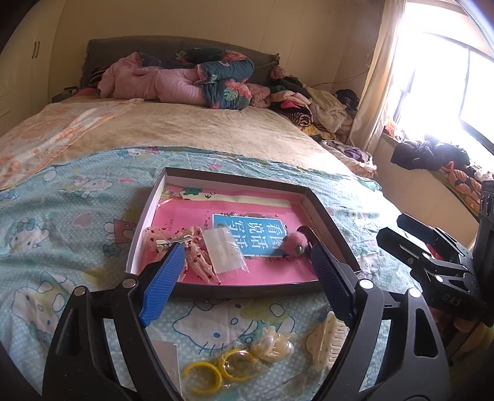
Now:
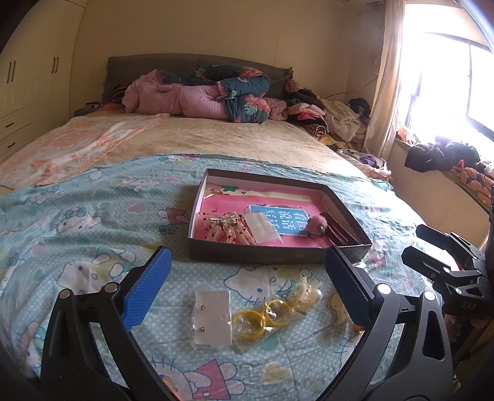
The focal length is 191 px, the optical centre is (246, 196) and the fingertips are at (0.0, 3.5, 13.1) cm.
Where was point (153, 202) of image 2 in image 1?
[100, 212]
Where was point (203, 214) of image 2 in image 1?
[151, 232]
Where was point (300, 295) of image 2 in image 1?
[266, 349]
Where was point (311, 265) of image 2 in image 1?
[285, 297]
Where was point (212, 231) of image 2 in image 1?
[159, 257]
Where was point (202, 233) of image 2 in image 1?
[148, 258]
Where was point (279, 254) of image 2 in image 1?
[242, 290]
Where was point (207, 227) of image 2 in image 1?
[155, 251]
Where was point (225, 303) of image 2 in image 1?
[173, 358]
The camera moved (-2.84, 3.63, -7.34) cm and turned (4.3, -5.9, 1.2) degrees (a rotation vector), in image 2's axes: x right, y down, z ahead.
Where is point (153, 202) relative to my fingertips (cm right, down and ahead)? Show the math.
Same point in image 1: (100, 212)
Lens distortion: too large to triangulate
Depth ≈ 32.4 cm
Right of the camera ≈ -17.2 cm
Down from the camera ≈ 1.2 cm
Offset = (right, down, depth) − fingertips = (-17.2, 1.2, 32.4) − (0.0, 3.5, 13.1) = (-17.2, -2.3, 19.3) cm
Is that point where the fingertips would close? no
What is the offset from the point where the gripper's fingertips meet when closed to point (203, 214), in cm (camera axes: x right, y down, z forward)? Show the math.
Same point in image 1: (151, 232)
Lens distortion: too large to triangulate
Depth ≈ 29.9 cm
Right of the camera ≈ -6.9 cm
Down from the camera ≈ 2.9 cm
Offset = (right, down, depth) − fingertips = (-6.9, 2.9, 29.9) − (0.0, 3.5, 13.1) = (-6.9, -0.6, 16.8) cm
Is that point where the fingertips would close? no
